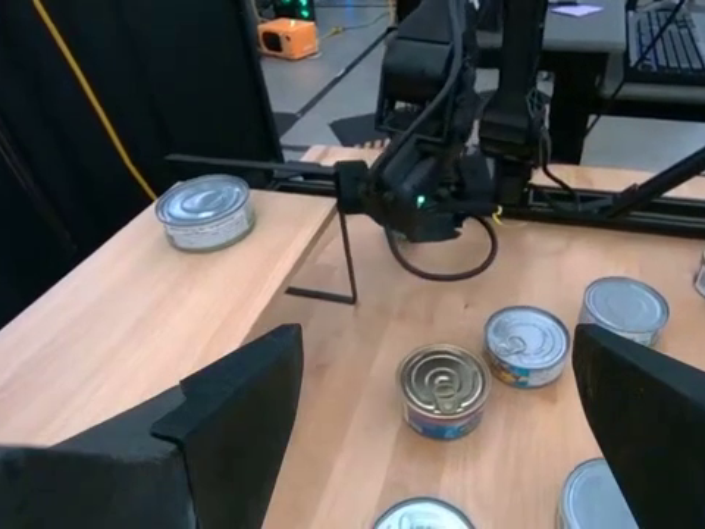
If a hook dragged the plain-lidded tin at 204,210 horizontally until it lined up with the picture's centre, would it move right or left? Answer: Right
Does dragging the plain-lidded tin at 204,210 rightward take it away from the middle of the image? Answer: No
